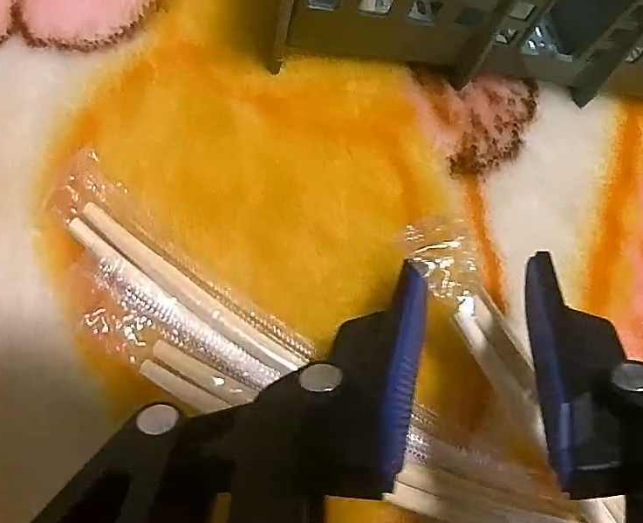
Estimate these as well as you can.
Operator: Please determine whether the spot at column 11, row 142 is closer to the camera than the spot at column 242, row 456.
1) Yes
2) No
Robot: 2)
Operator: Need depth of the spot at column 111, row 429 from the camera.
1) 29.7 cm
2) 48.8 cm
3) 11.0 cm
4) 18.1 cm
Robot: 3)
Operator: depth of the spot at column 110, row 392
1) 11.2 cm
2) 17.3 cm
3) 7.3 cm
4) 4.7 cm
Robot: 1)
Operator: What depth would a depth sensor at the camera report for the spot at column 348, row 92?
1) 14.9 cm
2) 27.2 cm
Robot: 1)
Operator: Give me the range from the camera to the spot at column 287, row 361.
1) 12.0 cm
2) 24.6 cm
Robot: 1)
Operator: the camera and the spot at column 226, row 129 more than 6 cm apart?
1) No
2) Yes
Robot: 2)
